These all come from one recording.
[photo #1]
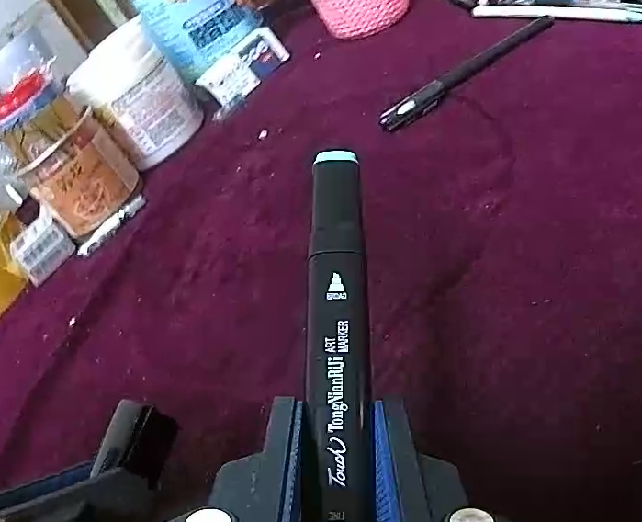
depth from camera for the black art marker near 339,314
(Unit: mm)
approx. 127 mm
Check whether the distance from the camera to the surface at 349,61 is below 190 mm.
nope
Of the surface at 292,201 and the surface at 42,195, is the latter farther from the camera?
yep
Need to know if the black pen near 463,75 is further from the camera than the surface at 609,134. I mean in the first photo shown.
yep
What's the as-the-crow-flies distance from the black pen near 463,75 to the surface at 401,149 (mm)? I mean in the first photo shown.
approx. 70 mm
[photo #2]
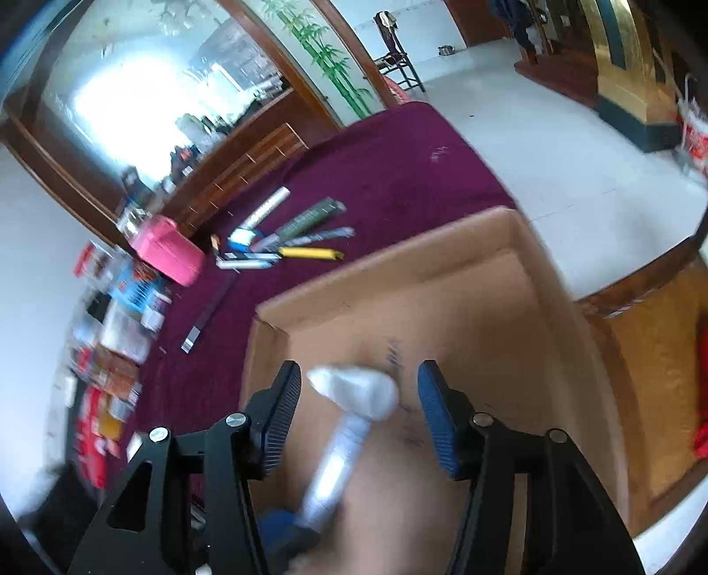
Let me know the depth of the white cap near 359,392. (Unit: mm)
approx. 146 mm
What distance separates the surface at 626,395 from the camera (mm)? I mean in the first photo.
approx. 153 mm
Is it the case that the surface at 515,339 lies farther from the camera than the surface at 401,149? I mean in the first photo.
nope
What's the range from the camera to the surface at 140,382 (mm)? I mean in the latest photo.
approx. 392 mm
